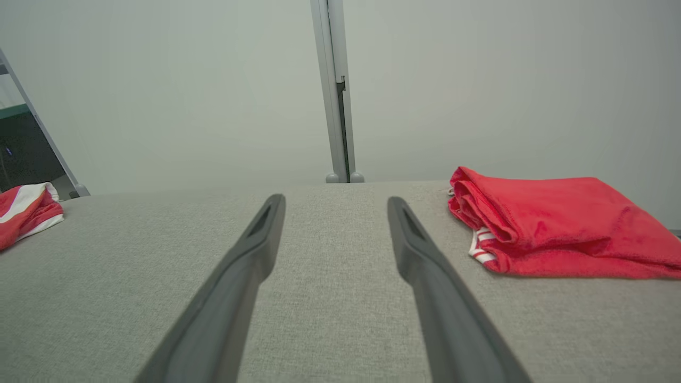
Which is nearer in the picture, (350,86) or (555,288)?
(555,288)

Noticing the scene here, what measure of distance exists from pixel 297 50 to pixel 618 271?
0.656 metres

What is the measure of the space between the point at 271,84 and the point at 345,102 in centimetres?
19.2

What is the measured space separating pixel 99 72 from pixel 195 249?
0.752 meters

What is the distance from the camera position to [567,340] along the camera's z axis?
184mm

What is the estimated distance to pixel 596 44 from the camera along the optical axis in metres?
0.501

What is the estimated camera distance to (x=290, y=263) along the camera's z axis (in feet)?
0.906

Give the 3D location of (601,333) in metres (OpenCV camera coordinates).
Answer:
(0.199, 0.111, 0.184)

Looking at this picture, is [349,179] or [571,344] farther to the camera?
[349,179]

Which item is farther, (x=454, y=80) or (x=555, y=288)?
(x=454, y=80)

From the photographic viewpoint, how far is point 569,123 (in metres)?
0.583

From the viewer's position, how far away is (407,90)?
61.0cm

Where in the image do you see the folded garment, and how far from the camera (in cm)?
[553,220], 24.9 cm

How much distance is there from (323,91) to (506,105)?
430 millimetres

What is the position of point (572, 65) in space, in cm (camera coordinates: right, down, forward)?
(49.4, -26.0, 52.7)

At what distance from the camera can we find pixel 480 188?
30.5 cm

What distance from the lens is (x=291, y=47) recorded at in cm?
60.3

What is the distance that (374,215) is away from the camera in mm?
342
